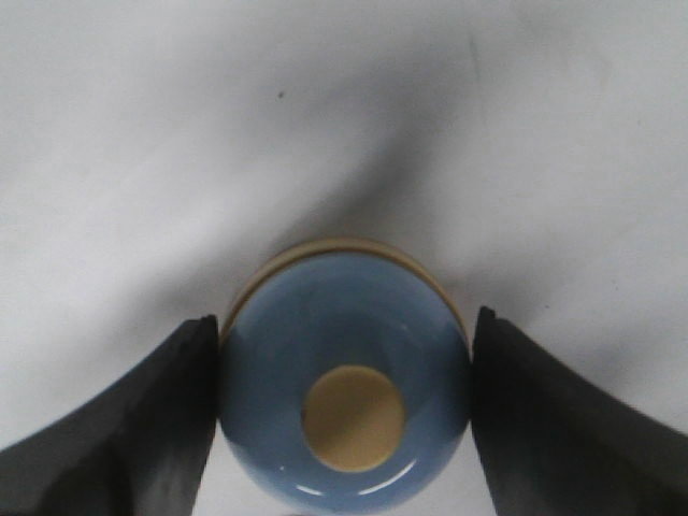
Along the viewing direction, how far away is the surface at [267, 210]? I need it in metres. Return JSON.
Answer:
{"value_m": 0.136}
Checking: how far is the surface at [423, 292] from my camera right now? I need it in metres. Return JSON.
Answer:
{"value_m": 0.110}
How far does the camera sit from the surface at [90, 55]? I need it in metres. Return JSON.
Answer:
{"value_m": 0.129}
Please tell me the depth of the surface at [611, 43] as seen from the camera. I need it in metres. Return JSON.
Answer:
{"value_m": 0.137}
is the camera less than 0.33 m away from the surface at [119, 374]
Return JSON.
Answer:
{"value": true}
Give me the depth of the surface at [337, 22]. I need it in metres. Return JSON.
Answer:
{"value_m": 0.132}
